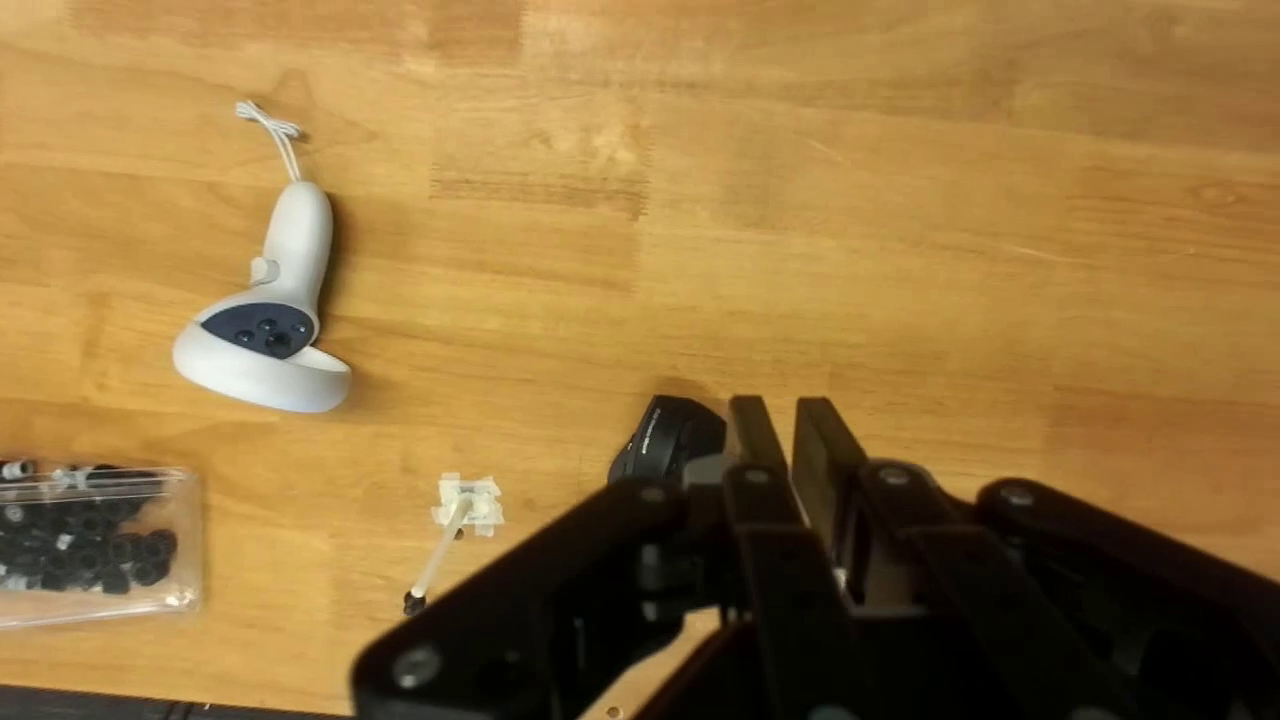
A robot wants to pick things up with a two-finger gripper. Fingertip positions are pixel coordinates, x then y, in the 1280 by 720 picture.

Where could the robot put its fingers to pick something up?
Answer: [[205, 398], [231, 281]]

